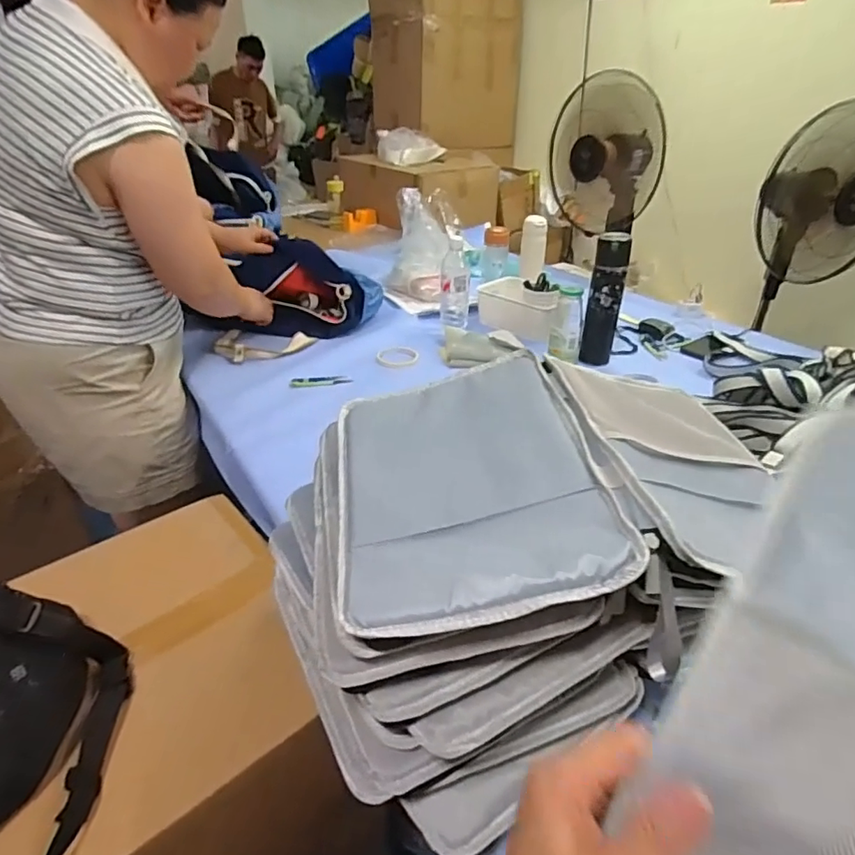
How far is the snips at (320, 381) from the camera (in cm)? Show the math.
Edges: (289, 383), (351, 380)
Real span ≈ 12.4 cm
Span in the image = √((351 - 289)² + (383 - 380)²) = 62 px
Focal length ≈ 540 px
Distance from the camera = focal length · real span / span in the image = 540 · 12.4 / 62 = 108.0 cm
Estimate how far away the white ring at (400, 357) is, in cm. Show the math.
Edges: (376, 360), (418, 354)
Real span ≈ 9.3 cm
Span in the image = √((418 - 376)² + (360 - 354)²) = 42 px
Distance from the camera = focal length · real span / span in the image = 540 · 9.3 / 42 = 119.6 cm
